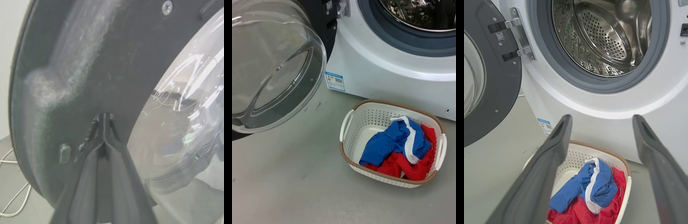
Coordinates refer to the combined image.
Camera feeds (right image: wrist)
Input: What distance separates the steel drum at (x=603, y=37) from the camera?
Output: Roughly 70.7 centimeters from the viewpoint.
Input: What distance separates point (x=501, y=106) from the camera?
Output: Roughly 49.4 centimeters from the viewpoint.
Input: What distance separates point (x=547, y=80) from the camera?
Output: Roughly 52.7 centimeters from the viewpoint.
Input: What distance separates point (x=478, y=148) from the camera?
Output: Roughly 86.9 centimeters from the viewpoint.
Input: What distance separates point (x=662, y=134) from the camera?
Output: Roughly 40.1 centimeters from the viewpoint.
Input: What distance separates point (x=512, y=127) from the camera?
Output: Roughly 93.8 centimeters from the viewpoint.
